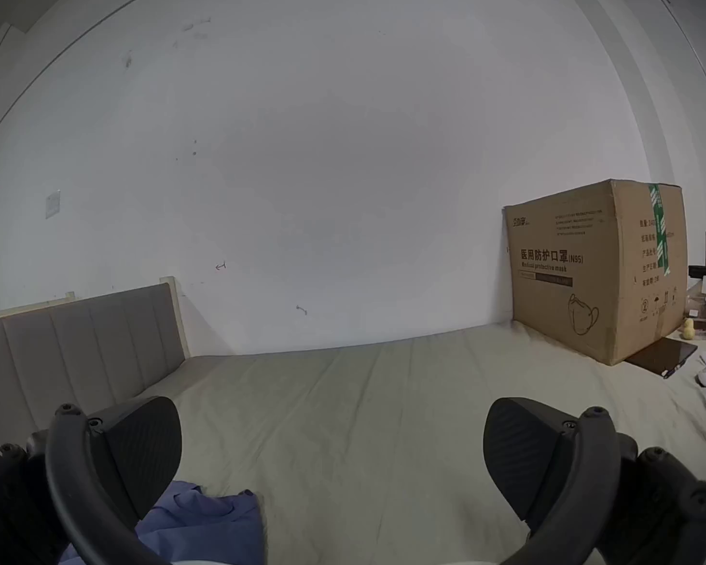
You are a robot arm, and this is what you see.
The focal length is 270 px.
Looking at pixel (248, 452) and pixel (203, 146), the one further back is pixel (203, 146).
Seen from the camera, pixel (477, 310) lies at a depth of 44 in.
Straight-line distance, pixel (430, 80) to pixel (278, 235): 39 in.
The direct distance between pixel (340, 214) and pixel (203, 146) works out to 28 in.
